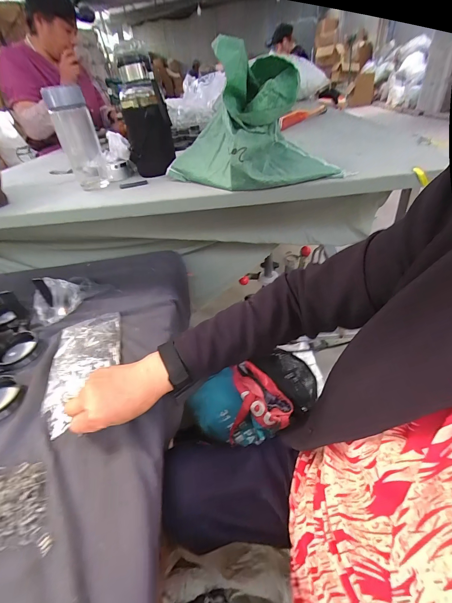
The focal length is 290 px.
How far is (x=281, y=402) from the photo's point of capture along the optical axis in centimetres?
71.1

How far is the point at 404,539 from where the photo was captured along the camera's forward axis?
19.3 centimetres

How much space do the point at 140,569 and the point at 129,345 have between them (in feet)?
0.974

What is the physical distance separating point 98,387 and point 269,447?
9.82 inches

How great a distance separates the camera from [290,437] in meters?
0.394

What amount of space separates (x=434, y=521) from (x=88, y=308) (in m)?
0.596

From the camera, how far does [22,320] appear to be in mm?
534

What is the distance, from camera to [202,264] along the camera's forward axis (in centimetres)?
76.4

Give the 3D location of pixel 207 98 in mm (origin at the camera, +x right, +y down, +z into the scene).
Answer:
(-83, -887, 1252)

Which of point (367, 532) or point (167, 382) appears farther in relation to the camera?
point (167, 382)

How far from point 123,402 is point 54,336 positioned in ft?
0.916

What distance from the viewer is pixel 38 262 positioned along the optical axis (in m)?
0.765

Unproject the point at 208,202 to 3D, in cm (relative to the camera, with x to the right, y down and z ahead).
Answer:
(-3.0, -17.5, 50.3)

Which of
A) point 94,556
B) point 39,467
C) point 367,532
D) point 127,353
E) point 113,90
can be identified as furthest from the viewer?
point 113,90

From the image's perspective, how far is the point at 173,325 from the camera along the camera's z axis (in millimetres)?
539

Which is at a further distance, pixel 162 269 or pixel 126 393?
pixel 162 269

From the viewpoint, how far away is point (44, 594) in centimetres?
25.6

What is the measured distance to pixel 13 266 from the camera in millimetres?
754

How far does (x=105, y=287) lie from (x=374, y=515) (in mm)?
587

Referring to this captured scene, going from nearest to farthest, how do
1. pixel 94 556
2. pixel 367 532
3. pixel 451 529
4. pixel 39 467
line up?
1. pixel 451 529
2. pixel 367 532
3. pixel 94 556
4. pixel 39 467

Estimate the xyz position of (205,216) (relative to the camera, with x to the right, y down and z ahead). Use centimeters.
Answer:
(-4.0, -16.7, 56.4)

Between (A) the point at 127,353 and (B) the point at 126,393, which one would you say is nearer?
(B) the point at 126,393

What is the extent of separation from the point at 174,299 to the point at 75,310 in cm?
20.0
